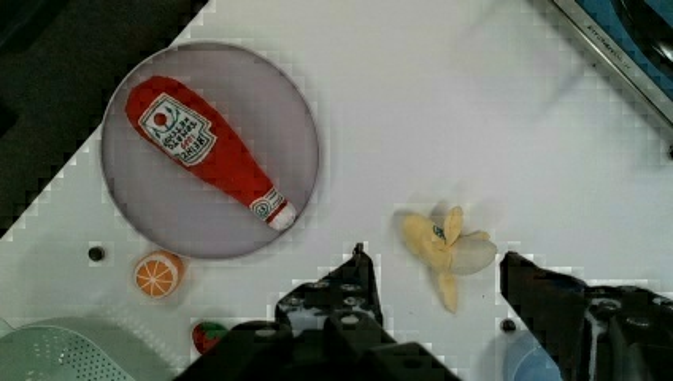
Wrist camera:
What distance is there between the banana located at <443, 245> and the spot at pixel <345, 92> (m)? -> 0.207 meters
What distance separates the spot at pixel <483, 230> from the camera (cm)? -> 57.0 centimeters
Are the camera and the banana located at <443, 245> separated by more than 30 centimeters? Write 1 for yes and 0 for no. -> 1
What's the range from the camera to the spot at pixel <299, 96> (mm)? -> 553 millimeters
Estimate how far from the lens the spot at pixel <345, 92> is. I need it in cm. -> 56.3 centimeters
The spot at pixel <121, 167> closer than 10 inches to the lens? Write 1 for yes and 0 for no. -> 0
